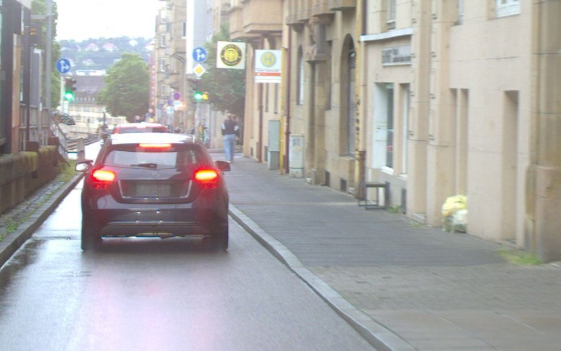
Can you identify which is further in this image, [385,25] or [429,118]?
[385,25]

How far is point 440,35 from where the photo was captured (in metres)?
29.3

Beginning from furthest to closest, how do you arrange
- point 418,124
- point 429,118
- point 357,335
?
point 418,124
point 429,118
point 357,335

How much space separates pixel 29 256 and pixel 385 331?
28.9 ft

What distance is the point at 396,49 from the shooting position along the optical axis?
1379 inches

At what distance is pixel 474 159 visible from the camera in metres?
26.5

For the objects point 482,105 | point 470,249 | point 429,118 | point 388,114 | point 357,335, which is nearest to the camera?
point 357,335

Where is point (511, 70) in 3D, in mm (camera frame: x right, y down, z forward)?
(2850, -1284, 23792)

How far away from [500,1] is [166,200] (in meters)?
5.33

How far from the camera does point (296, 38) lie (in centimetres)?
5831

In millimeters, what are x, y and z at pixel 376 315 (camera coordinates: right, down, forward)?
(803, 1160, 16117)

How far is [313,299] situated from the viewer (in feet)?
58.6

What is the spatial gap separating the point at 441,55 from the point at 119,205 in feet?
28.1

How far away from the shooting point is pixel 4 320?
15629mm

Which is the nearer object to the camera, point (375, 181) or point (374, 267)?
point (374, 267)

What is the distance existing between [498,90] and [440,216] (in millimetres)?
5058

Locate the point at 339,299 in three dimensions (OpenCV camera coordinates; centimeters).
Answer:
(54, 112, 1768)

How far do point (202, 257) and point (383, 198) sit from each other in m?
14.2

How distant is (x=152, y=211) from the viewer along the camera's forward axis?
22296 mm

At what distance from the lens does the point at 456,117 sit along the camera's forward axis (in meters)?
27.3

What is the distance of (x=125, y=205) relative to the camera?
22330mm

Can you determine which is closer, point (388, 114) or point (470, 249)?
point (470, 249)

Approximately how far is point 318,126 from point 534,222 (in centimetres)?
2871
